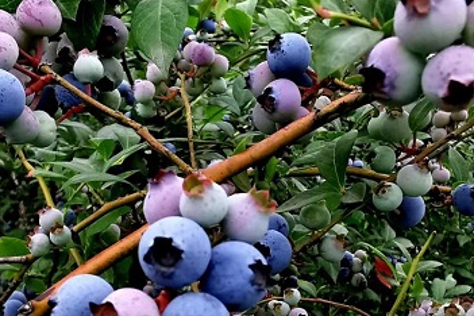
The thin twig seen at (188, 120) measures 0.002m across.
The estimated length of the berry cluster seen at (280, 83) is 0.029m.
A gripper closing on the berry cluster seen at (280, 83) needs an opening of about 0.018m.
The depth of the berry cluster seen at (280, 83) is 0.273m.
